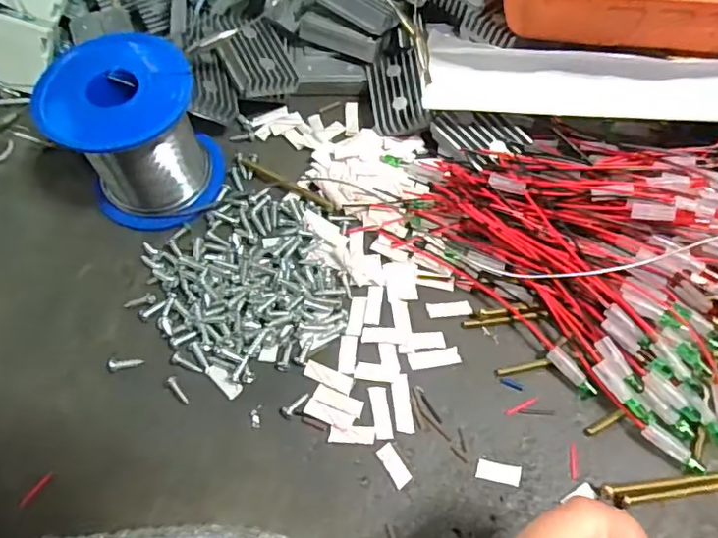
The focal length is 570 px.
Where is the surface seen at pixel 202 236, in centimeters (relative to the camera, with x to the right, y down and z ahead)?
(-7.7, -1.6, 28.5)

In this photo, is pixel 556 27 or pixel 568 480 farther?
pixel 556 27

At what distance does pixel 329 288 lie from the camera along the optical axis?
268mm

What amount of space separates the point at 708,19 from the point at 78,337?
32.9cm

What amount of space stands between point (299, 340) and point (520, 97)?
0.547ft

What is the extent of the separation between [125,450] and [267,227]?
0.118 meters

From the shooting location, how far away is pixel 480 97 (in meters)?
0.288

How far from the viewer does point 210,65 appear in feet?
1.016

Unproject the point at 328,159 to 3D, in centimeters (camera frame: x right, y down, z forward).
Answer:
(-1.6, -5.8, 30.3)

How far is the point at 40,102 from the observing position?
0.247 meters

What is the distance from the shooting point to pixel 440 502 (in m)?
0.228

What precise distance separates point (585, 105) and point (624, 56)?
1.22 inches

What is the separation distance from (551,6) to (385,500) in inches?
9.31

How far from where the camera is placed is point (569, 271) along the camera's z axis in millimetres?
256

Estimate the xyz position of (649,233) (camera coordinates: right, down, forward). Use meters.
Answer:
(0.139, -0.017, 0.267)

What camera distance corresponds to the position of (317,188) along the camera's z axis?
0.972ft

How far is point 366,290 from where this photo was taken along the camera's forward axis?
0.272m

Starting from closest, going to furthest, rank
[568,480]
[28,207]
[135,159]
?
[568,480], [135,159], [28,207]

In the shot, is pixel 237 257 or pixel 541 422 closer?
pixel 541 422

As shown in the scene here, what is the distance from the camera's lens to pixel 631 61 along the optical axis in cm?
29.2

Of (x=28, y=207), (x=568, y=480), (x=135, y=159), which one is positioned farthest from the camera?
(x=28, y=207)
